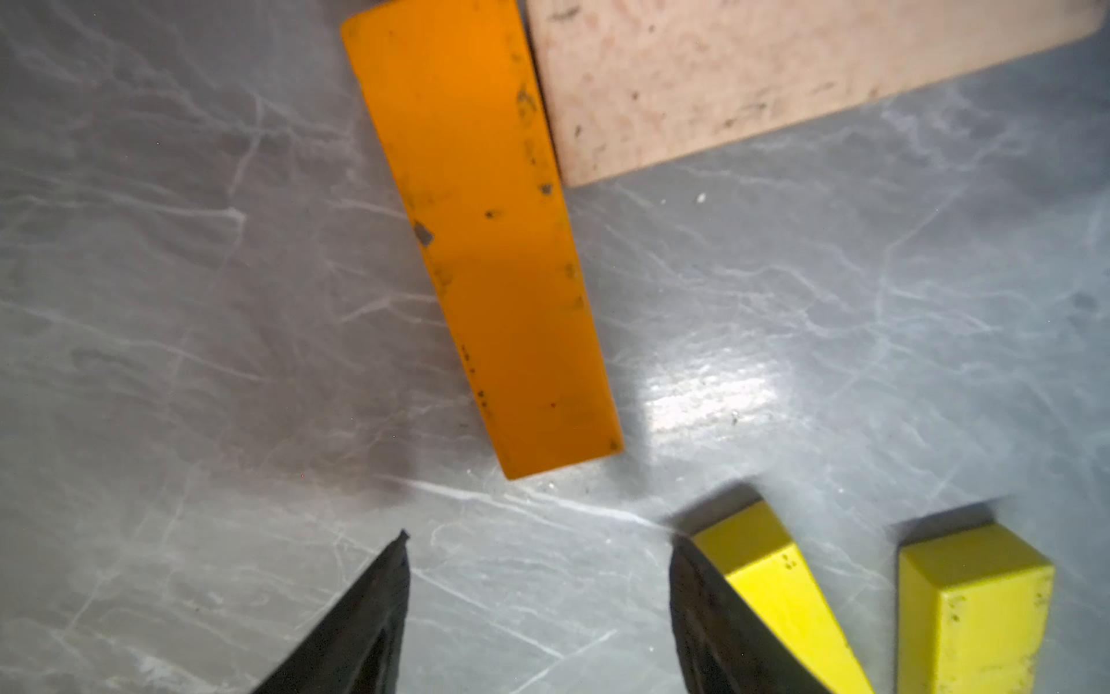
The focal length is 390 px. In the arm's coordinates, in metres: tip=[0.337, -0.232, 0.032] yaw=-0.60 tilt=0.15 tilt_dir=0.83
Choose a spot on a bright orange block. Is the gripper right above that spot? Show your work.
Bright orange block: at (441, 61)
Spot straight below the gripper: (542, 513)
Gap right in the picture ≈ -0.016 m
Gap up in the picture ≈ 0.098 m
Picture right, in the arm's axes = (cos(yaw), sin(yaw)) = (cos(-0.60), sin(-0.60)) = (0.825, -0.565)
Picture up, in the arm's axes = (-sin(yaw), cos(yaw)) = (0.565, 0.825)
Move = gap right × picture right + gap up × picture up = -0.016 × (0.825, -0.565) + 0.098 × (0.565, 0.825) = (0.042, 0.090) m
New position = tip + move = (0.337, -0.232) + (0.042, 0.090) = (0.379, -0.142) m
Distance to move = √(0.042² + 0.090²) = 0.099 m
Lined up (within 0.02 m)? 0.099 ≥ 0.02, so no
